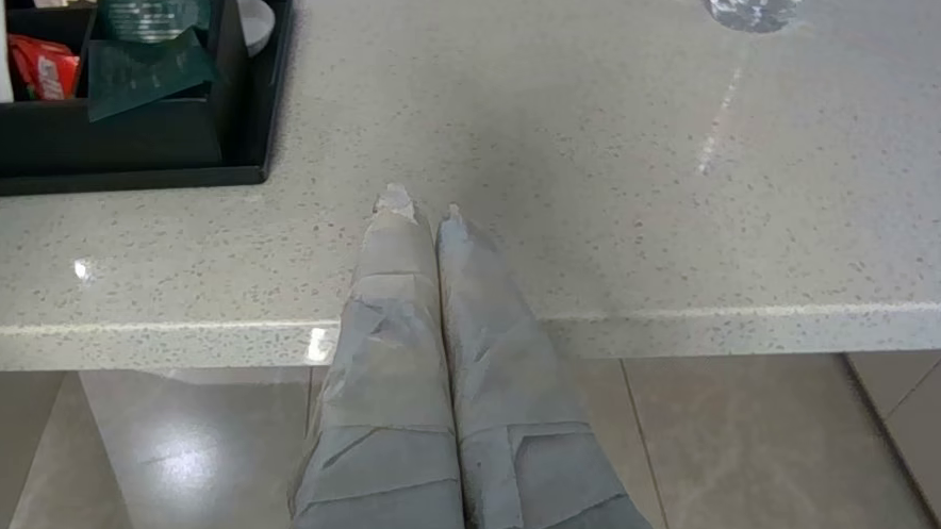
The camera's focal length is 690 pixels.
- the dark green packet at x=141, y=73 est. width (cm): 3.2
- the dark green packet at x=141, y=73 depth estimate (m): 0.369
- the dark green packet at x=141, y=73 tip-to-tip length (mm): 64
